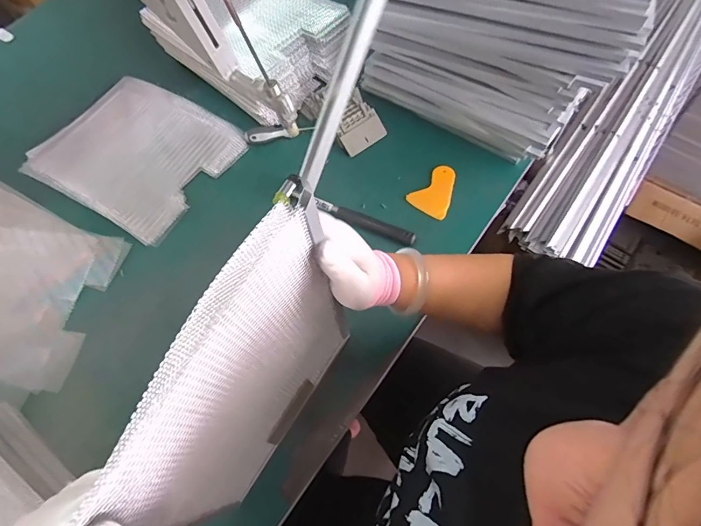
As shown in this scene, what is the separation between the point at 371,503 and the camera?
26.94 inches

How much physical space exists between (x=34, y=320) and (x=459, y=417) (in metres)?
0.636

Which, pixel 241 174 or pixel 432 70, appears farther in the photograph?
pixel 241 174

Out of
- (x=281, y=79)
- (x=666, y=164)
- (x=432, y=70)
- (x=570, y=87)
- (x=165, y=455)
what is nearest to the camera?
(x=165, y=455)

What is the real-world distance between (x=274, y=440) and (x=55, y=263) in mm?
471

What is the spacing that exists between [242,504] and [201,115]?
64.7 centimetres

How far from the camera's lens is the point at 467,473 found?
314 mm

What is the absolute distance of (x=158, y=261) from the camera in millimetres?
670

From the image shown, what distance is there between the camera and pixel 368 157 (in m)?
0.728

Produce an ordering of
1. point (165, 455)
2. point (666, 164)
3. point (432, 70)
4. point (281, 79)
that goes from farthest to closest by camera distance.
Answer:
1. point (666, 164)
2. point (281, 79)
3. point (432, 70)
4. point (165, 455)

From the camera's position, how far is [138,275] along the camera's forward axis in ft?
2.149

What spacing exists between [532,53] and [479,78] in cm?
10.2

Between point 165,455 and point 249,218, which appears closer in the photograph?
point 165,455

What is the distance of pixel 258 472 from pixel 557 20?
2.123 feet

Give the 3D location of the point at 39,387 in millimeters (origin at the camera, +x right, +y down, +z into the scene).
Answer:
(-433, 173, 564)

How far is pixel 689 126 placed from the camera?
1270mm

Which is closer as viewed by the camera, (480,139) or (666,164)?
(480,139)

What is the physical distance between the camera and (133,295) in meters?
0.645

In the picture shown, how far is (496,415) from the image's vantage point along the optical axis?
0.322 m

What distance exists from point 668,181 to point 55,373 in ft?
5.987

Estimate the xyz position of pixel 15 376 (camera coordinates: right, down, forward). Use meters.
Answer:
(-0.470, 0.159, 0.569)

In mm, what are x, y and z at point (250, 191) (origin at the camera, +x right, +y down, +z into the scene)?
(-185, -132, 745)

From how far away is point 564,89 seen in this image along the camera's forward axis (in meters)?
0.546
